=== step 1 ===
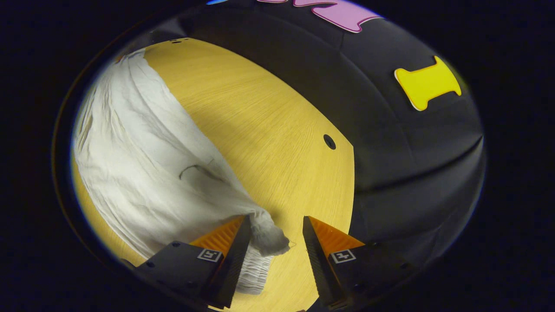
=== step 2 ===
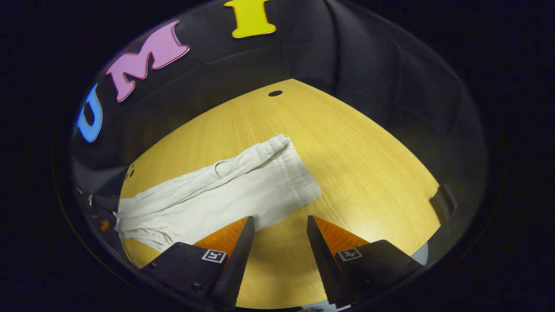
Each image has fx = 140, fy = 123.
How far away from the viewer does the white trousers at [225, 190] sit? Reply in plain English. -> Looks like 21.7cm.
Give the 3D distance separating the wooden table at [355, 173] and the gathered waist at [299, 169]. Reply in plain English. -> Estimated: 9.0cm.
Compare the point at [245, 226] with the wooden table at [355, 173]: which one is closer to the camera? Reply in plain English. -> The point at [245, 226] is in front.
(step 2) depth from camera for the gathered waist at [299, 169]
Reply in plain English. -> Close to 21.6cm.
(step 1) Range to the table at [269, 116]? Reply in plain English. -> Estimated at 28.1cm.
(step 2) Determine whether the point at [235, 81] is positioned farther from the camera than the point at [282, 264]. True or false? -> true
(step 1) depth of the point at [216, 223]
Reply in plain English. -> That's 12.3cm.
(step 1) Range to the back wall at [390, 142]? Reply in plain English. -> Approximately 37.6cm.
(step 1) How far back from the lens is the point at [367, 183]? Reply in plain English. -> 49.7cm from the camera.
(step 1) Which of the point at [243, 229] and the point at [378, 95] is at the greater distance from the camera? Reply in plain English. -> The point at [378, 95] is deeper.
